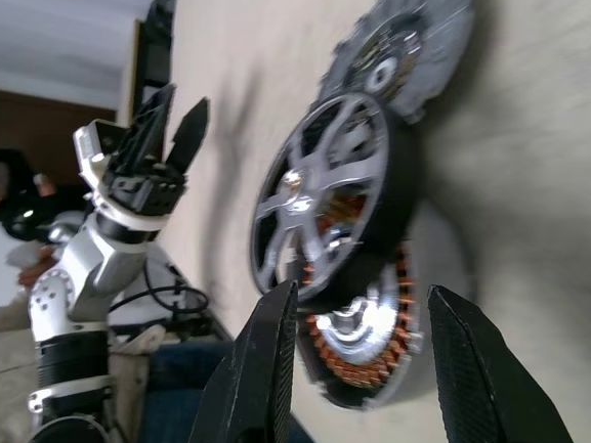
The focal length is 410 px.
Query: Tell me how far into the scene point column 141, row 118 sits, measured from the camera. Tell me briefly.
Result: Estimated at 13.1 inches.
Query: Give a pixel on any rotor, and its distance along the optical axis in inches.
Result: column 328, row 206, 5.4 inches
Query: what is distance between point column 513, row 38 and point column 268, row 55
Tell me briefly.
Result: Estimated: 9.0 inches.
